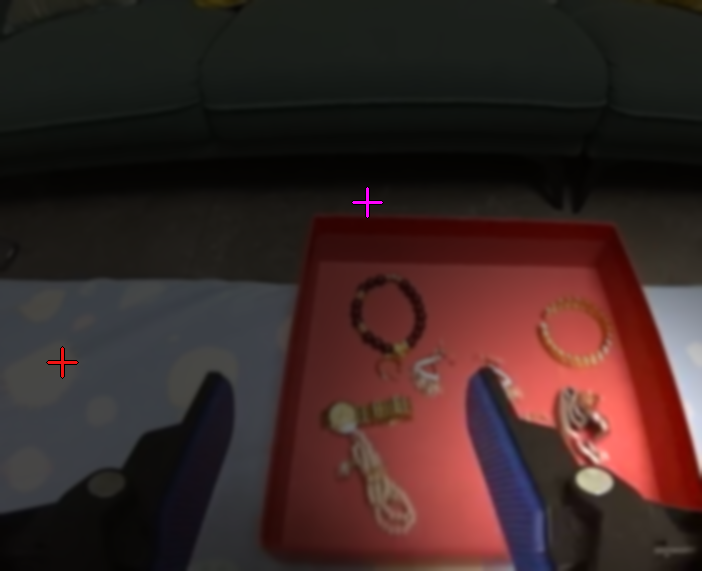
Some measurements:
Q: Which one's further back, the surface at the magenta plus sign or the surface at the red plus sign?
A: The surface at the magenta plus sign.
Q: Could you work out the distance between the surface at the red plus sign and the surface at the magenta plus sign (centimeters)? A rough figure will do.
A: ~80 centimeters.
